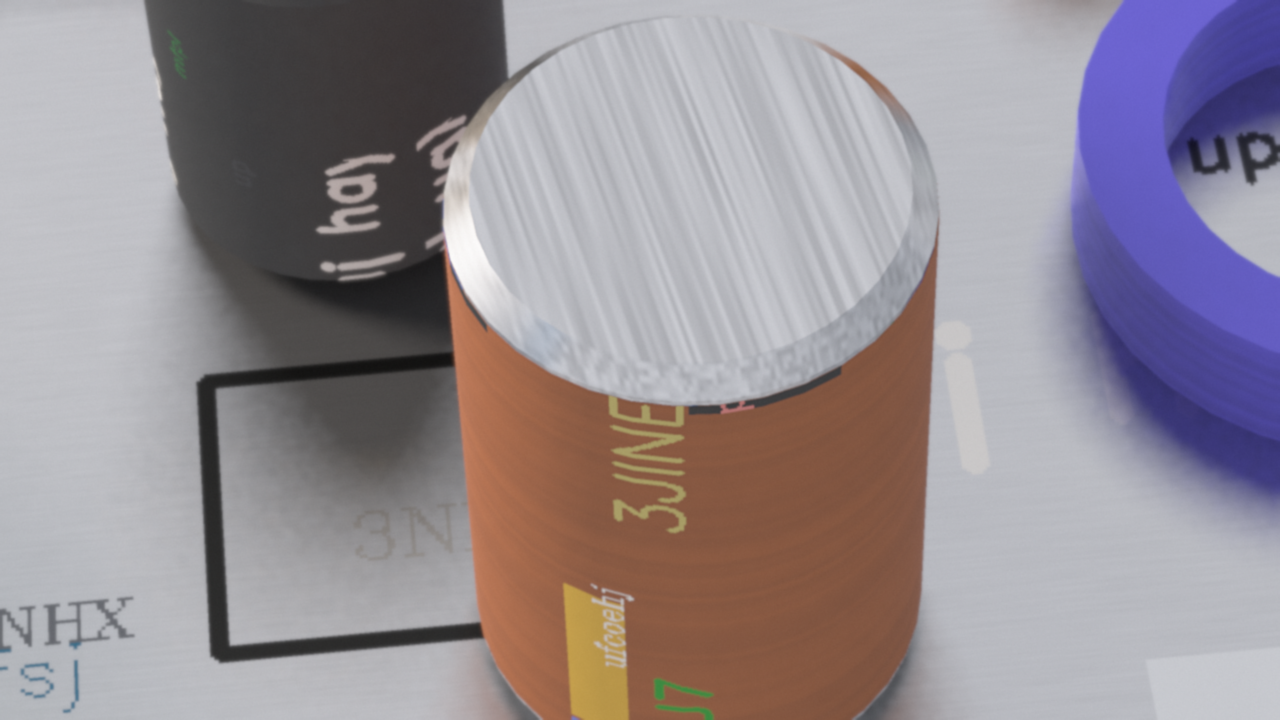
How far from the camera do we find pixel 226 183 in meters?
0.80

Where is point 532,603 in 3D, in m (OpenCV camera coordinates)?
(-0.017, 0.038, 0.729)

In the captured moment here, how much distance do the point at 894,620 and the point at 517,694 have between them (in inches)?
2.51

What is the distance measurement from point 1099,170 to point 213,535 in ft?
0.54

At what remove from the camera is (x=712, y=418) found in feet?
2.20

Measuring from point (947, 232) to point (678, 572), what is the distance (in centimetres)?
13.9

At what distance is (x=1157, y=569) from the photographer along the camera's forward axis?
777 mm

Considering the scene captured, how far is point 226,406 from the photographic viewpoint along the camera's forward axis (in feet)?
2.63

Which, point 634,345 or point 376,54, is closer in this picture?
point 634,345

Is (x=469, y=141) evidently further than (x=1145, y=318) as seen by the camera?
No

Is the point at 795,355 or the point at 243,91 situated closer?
the point at 795,355

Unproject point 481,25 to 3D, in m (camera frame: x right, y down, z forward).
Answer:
(-0.027, -0.057, 0.782)

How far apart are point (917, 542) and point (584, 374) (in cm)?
9.3

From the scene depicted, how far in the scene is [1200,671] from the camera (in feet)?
2.51

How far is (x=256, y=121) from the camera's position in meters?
0.78

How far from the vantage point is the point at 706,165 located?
0.69m

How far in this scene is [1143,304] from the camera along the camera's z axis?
2.595 feet
